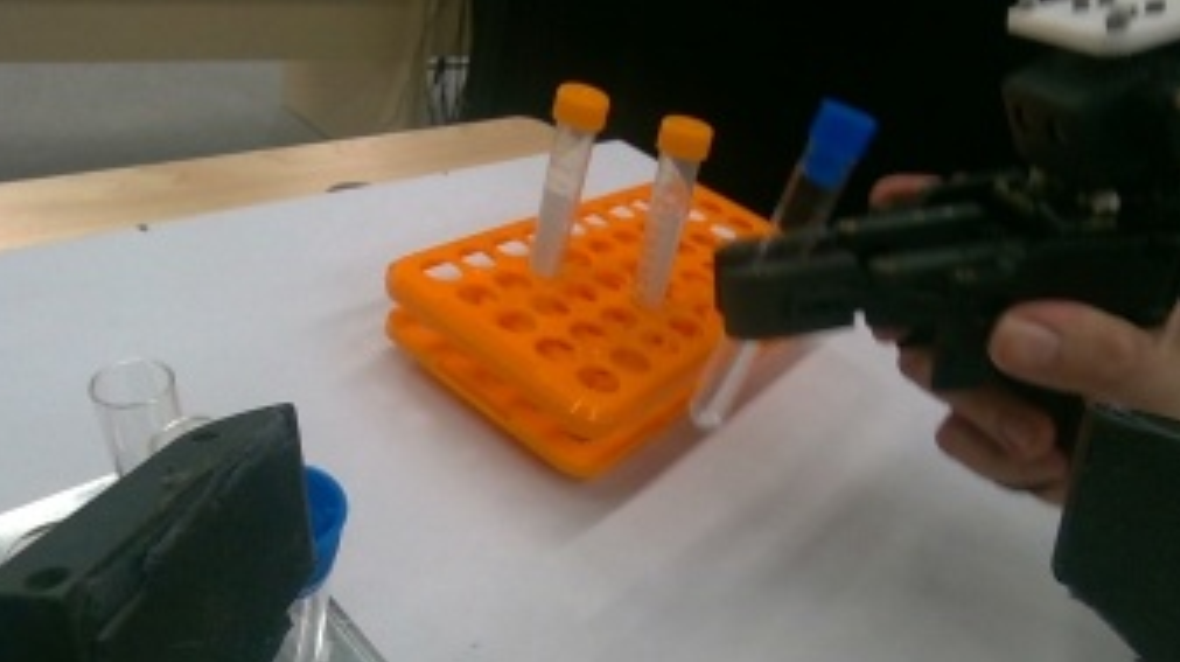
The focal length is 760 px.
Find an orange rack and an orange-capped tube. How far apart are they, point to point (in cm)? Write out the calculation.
Orange rack: at (572, 362), depth ≈ 30.3 cm
Orange-capped tube: at (579, 110), depth ≈ 29.8 cm
Difference across the image ≈ 9.9 cm
Depth difference = 30.3 − 29.8 = 0.5 cm
Total distance = √(difference across the image² + depth difference²) = √(9.9² + 0.5²) = 9.9 cm
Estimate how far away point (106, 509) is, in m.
0.065
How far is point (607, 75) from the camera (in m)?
1.374
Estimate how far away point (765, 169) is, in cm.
121.2
